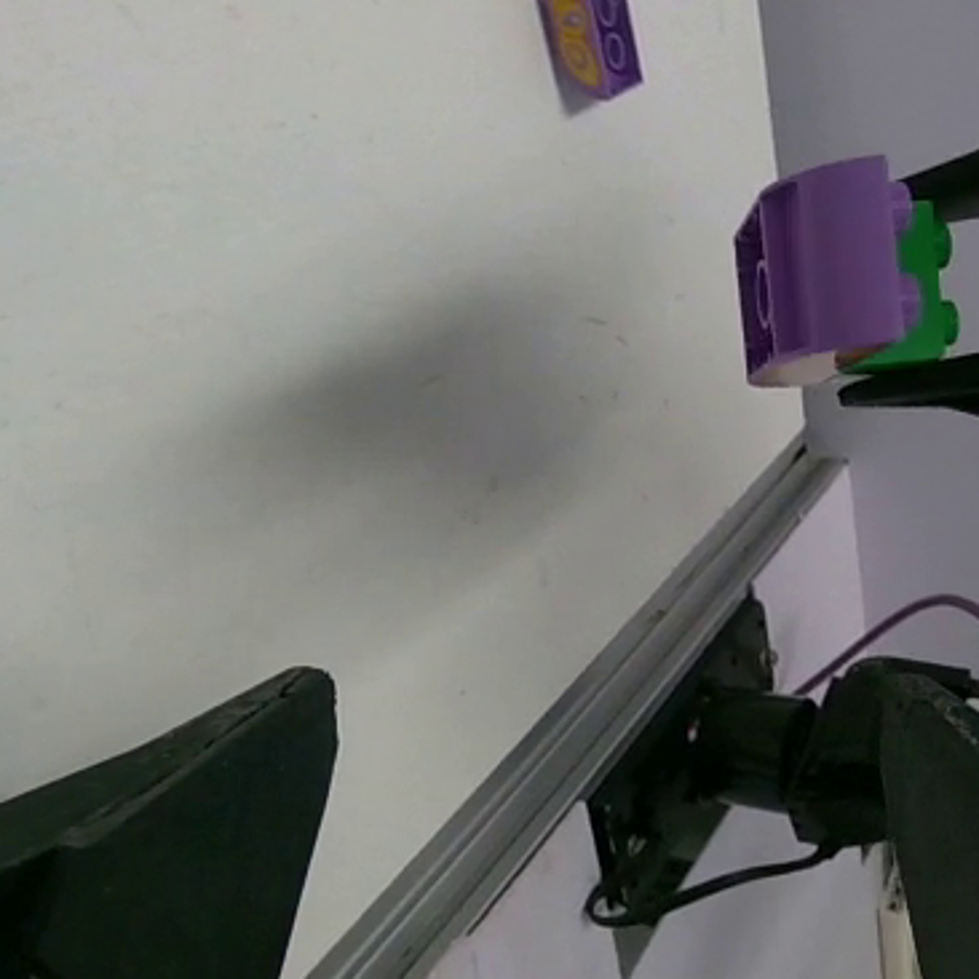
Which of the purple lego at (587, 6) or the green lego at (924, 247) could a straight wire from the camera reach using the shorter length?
The green lego.
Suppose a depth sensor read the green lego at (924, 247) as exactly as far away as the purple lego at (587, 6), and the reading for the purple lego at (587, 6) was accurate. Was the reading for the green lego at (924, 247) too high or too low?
Too high.
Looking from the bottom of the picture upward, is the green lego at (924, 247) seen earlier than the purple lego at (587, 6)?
Yes.
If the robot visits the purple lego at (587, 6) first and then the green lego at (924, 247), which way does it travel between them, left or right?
Right.
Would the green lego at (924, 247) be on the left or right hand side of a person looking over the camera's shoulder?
Right.
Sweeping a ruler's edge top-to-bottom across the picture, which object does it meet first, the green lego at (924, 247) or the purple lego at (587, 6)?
The purple lego.
